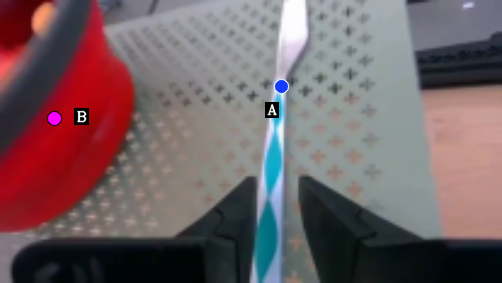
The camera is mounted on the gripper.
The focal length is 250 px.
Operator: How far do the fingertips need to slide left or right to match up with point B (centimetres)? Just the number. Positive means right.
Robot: -9.6
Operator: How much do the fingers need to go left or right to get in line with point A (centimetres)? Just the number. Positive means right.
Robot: 0.6
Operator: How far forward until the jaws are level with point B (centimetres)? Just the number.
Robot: 0.8
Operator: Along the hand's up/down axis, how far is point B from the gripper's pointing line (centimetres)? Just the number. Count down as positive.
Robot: -2.8
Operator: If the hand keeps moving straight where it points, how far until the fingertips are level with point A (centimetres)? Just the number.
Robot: 5.5
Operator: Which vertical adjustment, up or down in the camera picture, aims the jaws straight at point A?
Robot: up
